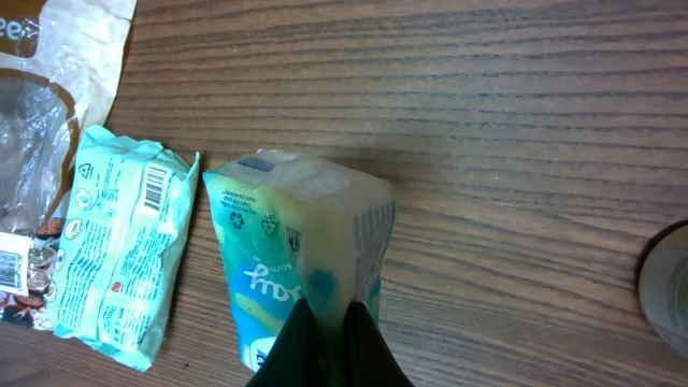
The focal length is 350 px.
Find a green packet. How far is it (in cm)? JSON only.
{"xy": [123, 240], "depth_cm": 19.8}
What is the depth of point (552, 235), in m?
0.173
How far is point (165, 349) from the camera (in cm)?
22.1
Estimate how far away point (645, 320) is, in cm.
16.7
